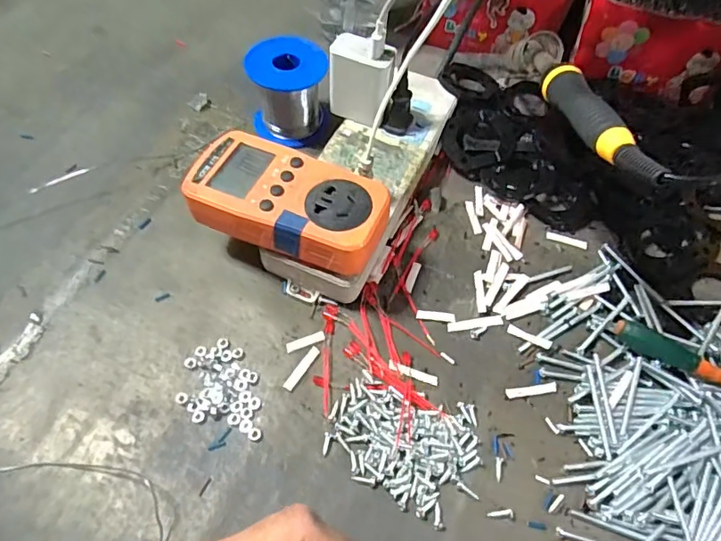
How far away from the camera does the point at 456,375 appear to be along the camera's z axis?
33.1 cm

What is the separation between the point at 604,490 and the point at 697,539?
4.8 cm

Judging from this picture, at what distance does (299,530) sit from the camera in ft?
0.519

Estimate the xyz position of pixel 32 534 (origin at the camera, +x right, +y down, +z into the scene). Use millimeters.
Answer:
(-178, 143, 275)

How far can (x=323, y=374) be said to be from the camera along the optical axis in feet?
1.061

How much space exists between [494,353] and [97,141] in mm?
382

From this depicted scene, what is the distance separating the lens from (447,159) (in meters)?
0.443

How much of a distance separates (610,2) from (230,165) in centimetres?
39.2

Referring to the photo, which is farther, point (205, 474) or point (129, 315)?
point (129, 315)

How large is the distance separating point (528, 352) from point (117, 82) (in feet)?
1.477

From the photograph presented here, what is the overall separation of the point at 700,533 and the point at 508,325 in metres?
0.153

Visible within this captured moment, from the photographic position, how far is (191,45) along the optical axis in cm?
52.7

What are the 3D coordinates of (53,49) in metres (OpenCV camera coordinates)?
(-0.318, -0.230, 0.520)

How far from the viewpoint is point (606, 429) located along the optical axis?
1.017ft

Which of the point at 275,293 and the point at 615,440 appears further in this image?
the point at 275,293

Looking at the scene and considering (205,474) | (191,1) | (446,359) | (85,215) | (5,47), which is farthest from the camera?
(191,1)

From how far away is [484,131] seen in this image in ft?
1.448

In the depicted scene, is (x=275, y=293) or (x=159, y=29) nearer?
(x=275, y=293)

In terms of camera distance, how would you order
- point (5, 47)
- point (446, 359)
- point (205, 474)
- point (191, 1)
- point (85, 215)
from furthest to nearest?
point (191, 1) → point (5, 47) → point (85, 215) → point (446, 359) → point (205, 474)

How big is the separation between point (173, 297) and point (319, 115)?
0.706ft

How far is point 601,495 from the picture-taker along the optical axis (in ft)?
0.956

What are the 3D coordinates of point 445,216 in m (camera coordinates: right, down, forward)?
(0.069, -0.044, 0.409)

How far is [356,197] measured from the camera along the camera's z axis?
0.326 meters
